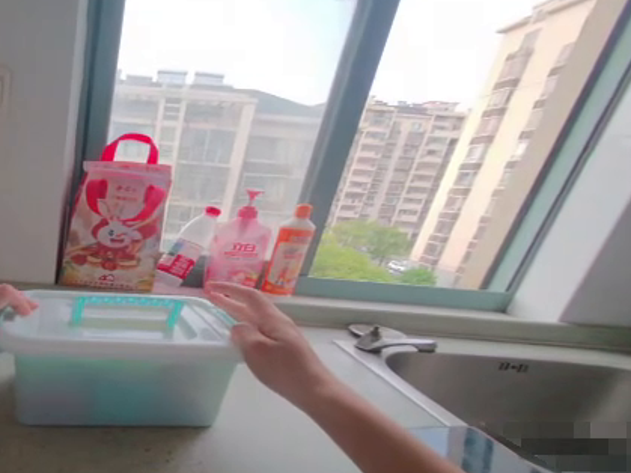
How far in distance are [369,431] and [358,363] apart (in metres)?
0.421

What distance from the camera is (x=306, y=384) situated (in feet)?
1.223

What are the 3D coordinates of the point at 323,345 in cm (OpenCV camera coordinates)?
(1.7, 23.8, 82.5)

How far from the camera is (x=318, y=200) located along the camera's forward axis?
98.0 centimetres

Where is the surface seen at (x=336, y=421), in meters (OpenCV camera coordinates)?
(0.019, 0.177, 0.356)

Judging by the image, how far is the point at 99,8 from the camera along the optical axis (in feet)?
2.490

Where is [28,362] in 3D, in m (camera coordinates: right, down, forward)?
(-0.231, 0.138, 0.333)

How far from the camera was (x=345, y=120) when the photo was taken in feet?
3.126

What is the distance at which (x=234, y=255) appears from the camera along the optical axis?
86.0 centimetres

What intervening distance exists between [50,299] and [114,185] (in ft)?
1.105

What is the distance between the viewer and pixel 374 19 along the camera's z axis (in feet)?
3.055

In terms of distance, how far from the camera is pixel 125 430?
389 millimetres

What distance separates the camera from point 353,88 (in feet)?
3.118

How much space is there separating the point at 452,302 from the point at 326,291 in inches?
9.69

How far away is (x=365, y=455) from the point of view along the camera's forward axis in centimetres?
34.3
